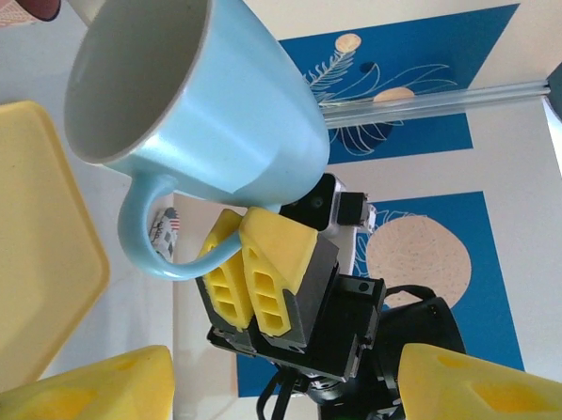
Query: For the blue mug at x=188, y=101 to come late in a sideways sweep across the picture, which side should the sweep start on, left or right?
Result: right
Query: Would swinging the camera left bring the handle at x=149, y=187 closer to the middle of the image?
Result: yes
